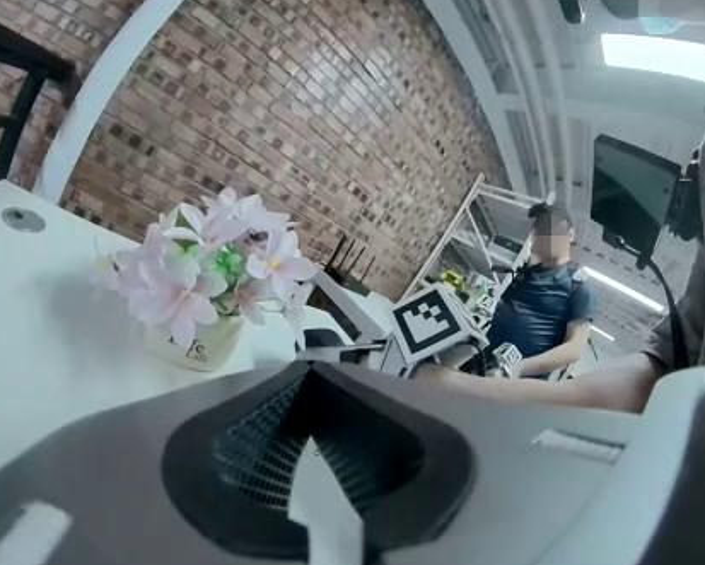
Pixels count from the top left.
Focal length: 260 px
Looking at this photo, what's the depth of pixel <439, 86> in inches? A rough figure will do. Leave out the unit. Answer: 52
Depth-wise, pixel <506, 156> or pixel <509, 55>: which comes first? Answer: pixel <509, 55>
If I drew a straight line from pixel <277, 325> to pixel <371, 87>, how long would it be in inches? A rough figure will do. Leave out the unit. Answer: 49
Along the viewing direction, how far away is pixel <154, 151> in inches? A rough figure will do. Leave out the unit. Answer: 28
